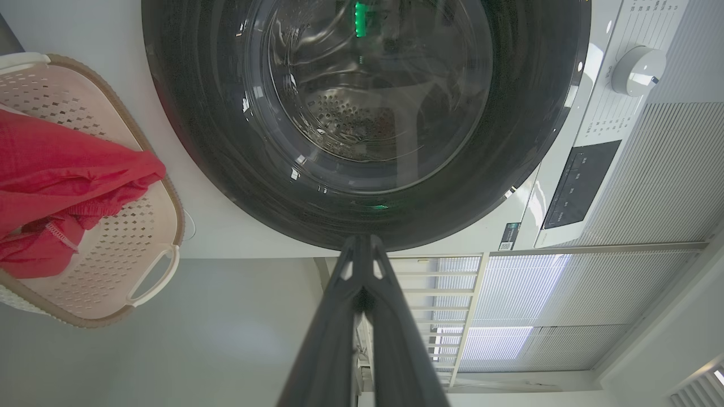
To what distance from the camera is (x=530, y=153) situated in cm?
34.0

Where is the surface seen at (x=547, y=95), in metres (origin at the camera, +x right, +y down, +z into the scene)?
(0.206, -0.114, 0.303)

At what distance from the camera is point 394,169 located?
0.42 meters

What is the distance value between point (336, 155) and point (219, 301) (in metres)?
0.60

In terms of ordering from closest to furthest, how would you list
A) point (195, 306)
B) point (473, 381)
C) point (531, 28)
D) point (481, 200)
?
point (531, 28) → point (481, 200) → point (195, 306) → point (473, 381)

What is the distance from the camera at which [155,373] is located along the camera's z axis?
0.53 metres

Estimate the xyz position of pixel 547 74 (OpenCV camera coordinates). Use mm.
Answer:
(200, -133, 292)

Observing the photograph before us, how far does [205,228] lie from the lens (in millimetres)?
497

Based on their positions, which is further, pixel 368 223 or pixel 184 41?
pixel 368 223

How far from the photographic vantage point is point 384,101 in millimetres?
389

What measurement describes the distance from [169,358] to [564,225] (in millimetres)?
826

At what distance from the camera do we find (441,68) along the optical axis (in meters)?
0.35

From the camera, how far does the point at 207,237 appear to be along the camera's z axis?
51.1 centimetres

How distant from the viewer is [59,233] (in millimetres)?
291

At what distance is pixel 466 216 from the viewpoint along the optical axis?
0.39m

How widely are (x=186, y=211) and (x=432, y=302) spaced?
1.74 metres

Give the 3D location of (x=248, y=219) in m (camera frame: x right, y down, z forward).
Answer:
(-0.200, 0.039, 0.481)

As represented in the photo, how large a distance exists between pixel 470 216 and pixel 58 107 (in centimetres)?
56.9

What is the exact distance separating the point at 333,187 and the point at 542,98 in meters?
0.29

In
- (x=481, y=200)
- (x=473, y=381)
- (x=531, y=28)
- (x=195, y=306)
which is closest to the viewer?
(x=531, y=28)

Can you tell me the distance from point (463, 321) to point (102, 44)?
212.0 centimetres

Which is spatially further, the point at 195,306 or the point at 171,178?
the point at 195,306

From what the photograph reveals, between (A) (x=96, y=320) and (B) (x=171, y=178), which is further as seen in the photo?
(B) (x=171, y=178)
